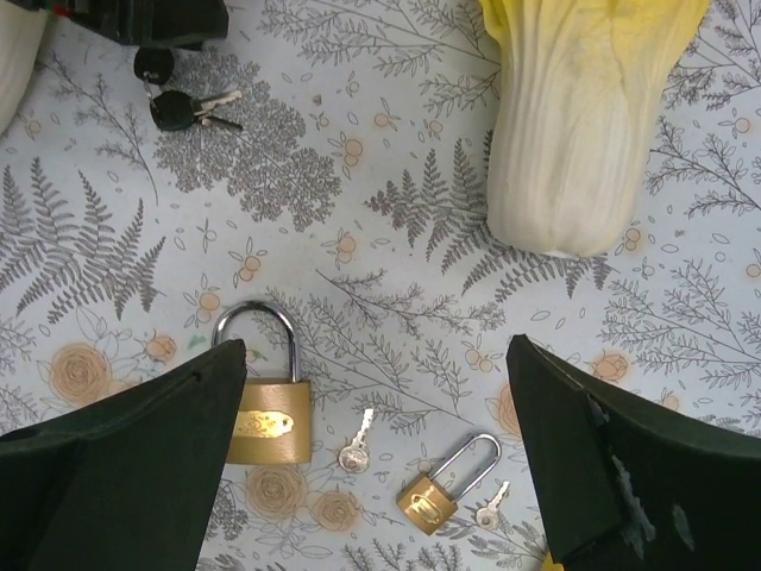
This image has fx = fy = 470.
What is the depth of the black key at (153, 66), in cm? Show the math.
Physical size ~ 2.2 cm
Edge pixels: (133, 65), (172, 67)
Size in the image = sqrt((172 - 133)**2 + (67 - 65)**2) = 39 px
Depth = focal length * physical size / size in the image = 470 * 2.2 / 39 = 26.5 cm
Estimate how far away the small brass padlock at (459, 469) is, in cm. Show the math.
Physical size ~ 7.3 cm
Edge pixels: (410, 520), (493, 436)
Size in the image = sqrt((493 - 410)**2 + (520 - 436)**2) = 118 px
Depth = focal length * physical size / size in the image = 470 * 7.3 / 118 = 29.1 cm
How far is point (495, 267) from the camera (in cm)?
29.1
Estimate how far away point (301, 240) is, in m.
0.29
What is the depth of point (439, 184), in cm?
28.9
